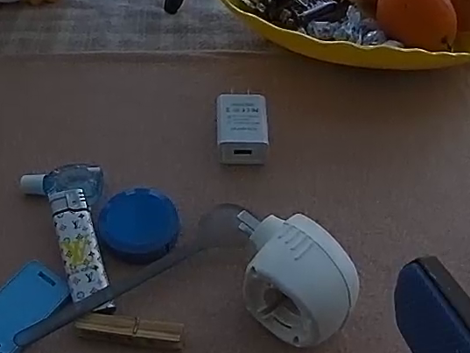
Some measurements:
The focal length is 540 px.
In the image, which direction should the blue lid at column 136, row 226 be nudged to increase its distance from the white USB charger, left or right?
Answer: left
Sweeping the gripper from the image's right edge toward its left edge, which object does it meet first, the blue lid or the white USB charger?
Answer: the white USB charger
